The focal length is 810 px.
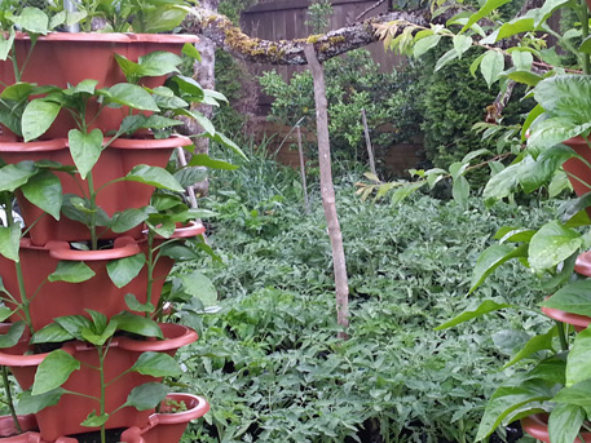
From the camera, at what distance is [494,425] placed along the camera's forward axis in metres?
1.01

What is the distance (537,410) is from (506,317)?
6.15ft

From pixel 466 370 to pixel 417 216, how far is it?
6.33 feet

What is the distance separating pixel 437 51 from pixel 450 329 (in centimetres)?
308

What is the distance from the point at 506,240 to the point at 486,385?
4.07ft

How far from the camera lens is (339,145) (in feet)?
21.7

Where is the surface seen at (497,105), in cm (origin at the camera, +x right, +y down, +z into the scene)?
(65, -37, 253)

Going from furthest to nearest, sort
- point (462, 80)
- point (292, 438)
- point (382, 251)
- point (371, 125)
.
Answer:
point (371, 125) > point (462, 80) > point (382, 251) > point (292, 438)

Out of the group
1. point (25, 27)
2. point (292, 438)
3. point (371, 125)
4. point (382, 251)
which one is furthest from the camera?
point (371, 125)

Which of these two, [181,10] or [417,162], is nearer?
[181,10]

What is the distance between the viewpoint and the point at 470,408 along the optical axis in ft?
7.16

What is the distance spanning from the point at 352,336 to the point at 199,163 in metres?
1.42

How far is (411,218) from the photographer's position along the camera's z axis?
4.24m

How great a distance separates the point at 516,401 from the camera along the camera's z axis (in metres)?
1.02

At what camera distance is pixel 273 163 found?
658 centimetres

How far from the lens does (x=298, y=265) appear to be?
159 inches

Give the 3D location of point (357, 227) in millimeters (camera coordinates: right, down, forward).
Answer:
(344, 35, 4414)

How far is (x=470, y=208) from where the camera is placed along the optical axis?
4.28m

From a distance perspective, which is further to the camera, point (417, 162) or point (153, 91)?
point (417, 162)

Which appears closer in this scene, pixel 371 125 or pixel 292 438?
pixel 292 438

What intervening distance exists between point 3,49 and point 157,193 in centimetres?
36

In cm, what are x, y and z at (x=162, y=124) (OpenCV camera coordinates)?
(-22, -17, 144)

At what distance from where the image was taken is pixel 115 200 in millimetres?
1472
